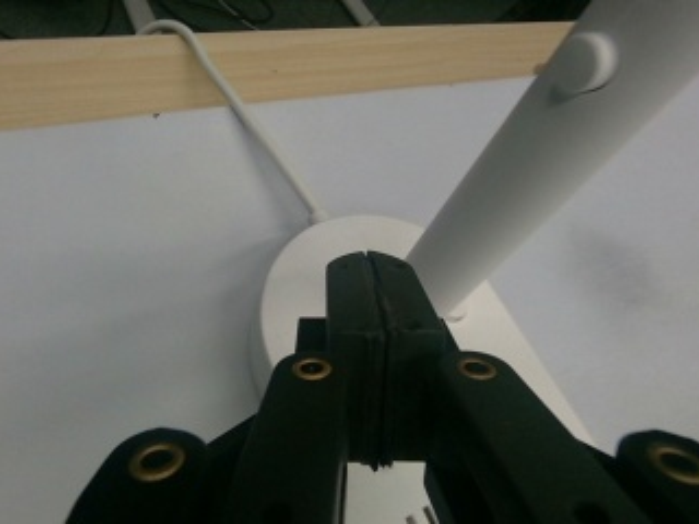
In this photo, of the wooden strip located at <77, 84> and the spot at <507, 396>, the one closer to the camera is the spot at <507, 396>.
The depth of the stem located at <525, 153> is 9.9 centimeters.
In terms of distance to the camera, between the spot at <673, 308> and the spot at <306, 55> the larger belongs to the spot at <306, 55>.
From the viewpoint of this photo, the spot at <53, 431> is 14.7 centimeters away.
Depth-wise, of the spot at <697, 73> and the spot at <630, 398>, the nearer is the spot at <697, 73>.
